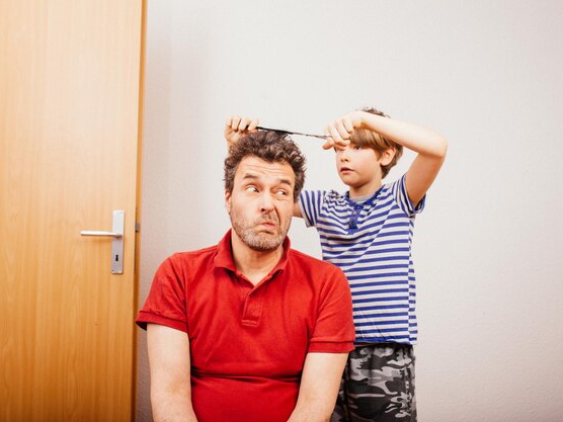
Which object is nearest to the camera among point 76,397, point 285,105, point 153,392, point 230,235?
point 153,392

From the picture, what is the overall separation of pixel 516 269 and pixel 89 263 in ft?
6.42

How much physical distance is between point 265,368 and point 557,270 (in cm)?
180

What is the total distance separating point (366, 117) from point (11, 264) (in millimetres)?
1392

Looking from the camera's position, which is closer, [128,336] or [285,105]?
[128,336]

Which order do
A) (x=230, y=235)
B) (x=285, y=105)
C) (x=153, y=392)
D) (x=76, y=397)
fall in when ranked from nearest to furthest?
(x=153, y=392) → (x=230, y=235) → (x=76, y=397) → (x=285, y=105)

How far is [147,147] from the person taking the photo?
1939mm

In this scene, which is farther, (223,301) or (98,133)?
(98,133)

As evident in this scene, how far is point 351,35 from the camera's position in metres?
2.06

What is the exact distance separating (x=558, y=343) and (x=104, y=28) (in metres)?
2.53

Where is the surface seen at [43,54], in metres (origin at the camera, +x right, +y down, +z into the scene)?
(-0.91, -0.60, 1.68)

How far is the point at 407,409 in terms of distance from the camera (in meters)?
1.31

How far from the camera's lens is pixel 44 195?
5.44ft

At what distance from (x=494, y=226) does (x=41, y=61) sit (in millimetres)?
2116

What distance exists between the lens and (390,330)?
1299mm

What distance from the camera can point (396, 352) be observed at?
132cm

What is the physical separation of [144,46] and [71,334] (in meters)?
1.14

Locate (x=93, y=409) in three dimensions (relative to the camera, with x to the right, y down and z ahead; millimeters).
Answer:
(-699, 739, 1633)

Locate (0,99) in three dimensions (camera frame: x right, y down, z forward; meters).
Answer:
(-1.07, -0.42, 1.67)

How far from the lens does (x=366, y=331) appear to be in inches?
52.5

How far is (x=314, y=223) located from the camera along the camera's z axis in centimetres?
154

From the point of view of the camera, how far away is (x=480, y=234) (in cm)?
211

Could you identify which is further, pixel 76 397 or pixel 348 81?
pixel 348 81
